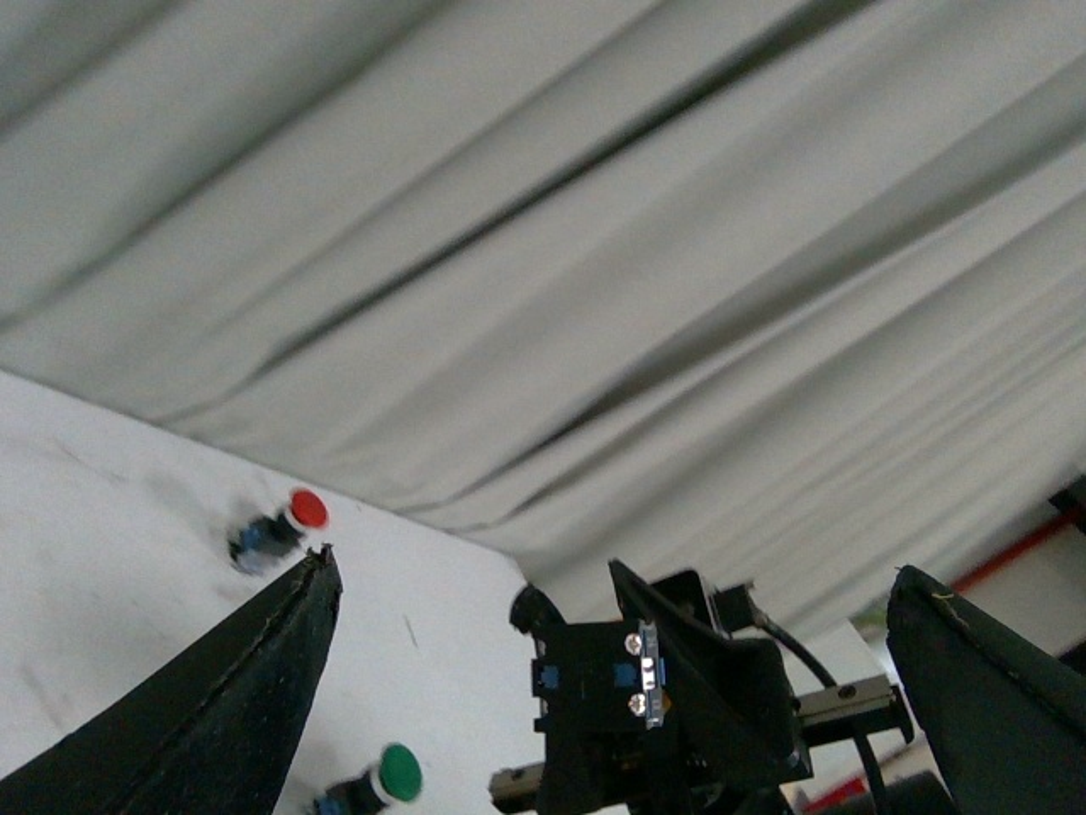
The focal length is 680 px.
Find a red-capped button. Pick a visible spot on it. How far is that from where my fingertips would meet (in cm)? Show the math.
Where the fingertips would meet: pixel (603, 559), depth: about 10.2 cm
Red-capped button: pixel (289, 525), depth: about 53.7 cm
Ahead = object depth - fingertip depth = 53.7 - 10.2 = 43.5 cm
Right of the fingertips: about -21.2 cm
Down from the fingertips: about 6.5 cm
Total distance = sqrt(ahead^2 + right^2 + down^2) = sqrt(43.5^2 + (-21.2)^2 + 6.5^2) = 48.8 cm
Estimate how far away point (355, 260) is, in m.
0.479
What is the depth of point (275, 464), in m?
0.667
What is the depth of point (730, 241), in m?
0.650
